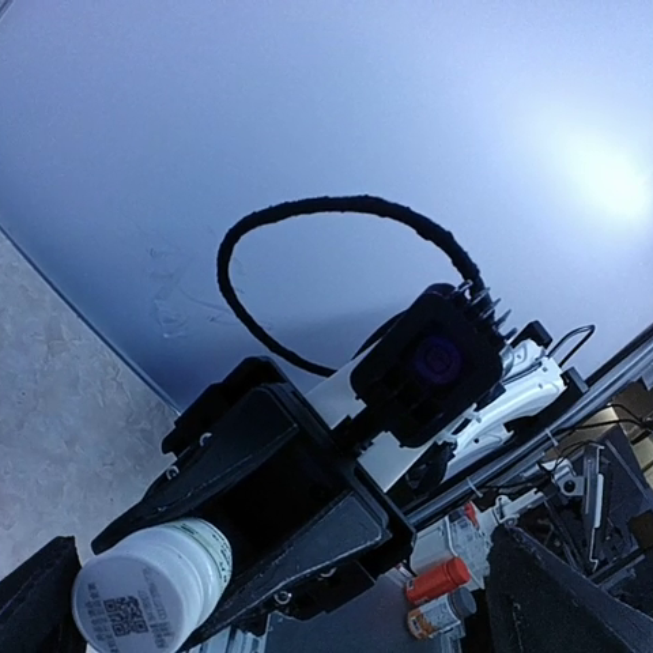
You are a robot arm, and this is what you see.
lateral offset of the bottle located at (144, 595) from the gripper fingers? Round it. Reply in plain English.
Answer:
With respect to the gripper tips, the lateral displacement of the bottle located at (144, 595) is 3 centimeters left.
